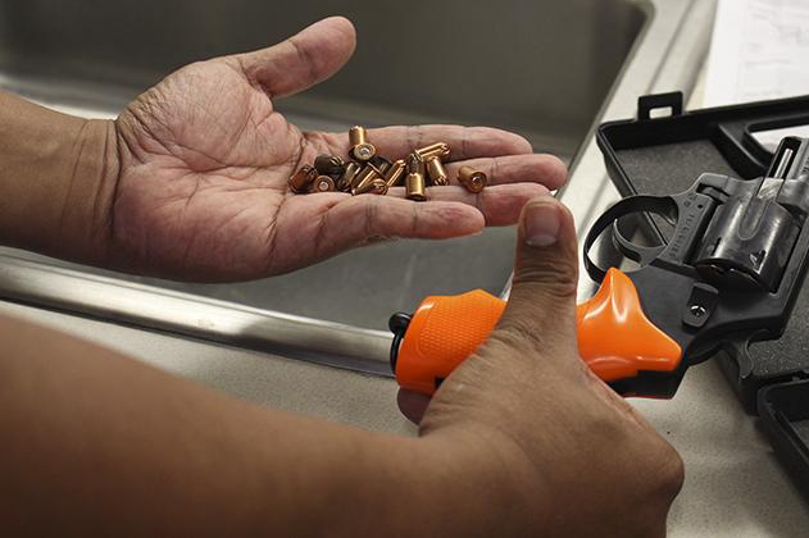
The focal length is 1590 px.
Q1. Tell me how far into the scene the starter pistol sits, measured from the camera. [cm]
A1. Approx. 58.0 centimetres

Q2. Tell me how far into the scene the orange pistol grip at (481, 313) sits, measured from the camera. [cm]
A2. Approx. 56.0 centimetres

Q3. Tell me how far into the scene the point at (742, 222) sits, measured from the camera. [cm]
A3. Approx. 58.9 centimetres

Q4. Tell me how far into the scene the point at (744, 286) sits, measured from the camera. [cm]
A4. Approx. 57.7 centimetres

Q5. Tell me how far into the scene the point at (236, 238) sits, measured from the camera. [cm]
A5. Approx. 66.2 centimetres

